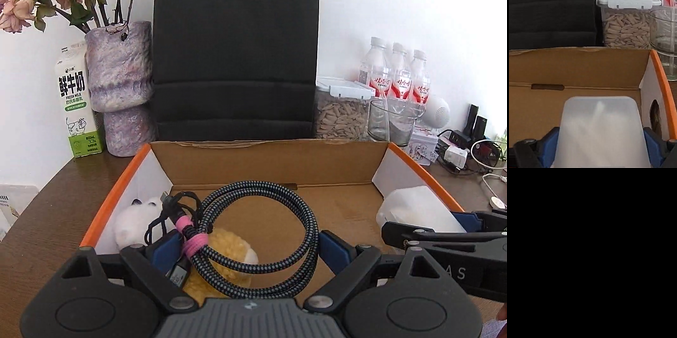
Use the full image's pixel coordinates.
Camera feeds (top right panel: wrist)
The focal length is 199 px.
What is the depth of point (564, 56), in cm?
28.6
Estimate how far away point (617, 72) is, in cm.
29.3
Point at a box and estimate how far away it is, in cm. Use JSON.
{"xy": [559, 54], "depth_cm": 28.5}
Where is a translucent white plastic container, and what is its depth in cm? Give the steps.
Location: (599, 124)
Edge pixels: (557, 144), (645, 142)
Apparent size = sqrt((645 - 557)^2 + (144 - 142)^2) = 88 px
Physical size ≈ 5.0 cm
Depth = focal length * physical size / apparent size = 199 * 5.0 / 88 = 11.3 cm
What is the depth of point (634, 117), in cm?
12.5
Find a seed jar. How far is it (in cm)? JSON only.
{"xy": [625, 22], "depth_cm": 35.0}
